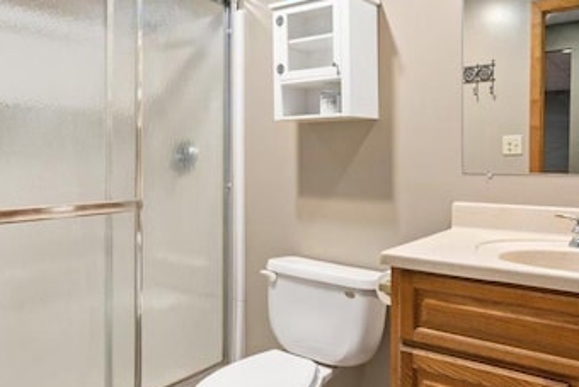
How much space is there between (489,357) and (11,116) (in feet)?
5.39

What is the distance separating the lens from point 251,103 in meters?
2.34

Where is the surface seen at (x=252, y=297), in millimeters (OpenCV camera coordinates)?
(-162, 483, 2419)

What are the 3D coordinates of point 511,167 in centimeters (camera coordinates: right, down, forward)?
(75, -9, 163)

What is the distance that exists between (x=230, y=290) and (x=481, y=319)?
1.51 metres

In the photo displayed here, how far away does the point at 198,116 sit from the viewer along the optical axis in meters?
2.30

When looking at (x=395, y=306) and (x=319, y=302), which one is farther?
(x=319, y=302)

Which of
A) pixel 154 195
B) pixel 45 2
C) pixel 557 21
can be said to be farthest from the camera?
pixel 154 195

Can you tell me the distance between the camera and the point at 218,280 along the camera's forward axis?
2.45 meters

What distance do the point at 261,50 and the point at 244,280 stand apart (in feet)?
3.56

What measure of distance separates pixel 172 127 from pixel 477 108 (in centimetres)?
128

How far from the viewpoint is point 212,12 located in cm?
231

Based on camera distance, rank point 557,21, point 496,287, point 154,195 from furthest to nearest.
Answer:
point 154,195 → point 557,21 → point 496,287

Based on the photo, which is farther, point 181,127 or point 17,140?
point 181,127

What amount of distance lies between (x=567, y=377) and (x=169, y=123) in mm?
1748

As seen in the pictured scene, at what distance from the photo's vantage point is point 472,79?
5.52 feet

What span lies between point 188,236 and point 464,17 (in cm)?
148

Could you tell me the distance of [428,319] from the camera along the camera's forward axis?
4.06ft

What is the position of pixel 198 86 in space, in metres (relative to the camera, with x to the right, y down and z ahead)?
(-0.41, -0.49, 2.30)

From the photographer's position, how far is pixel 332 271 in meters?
1.88

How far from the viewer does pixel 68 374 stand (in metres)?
1.96

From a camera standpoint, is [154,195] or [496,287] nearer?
[496,287]

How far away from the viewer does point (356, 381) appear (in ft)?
6.79
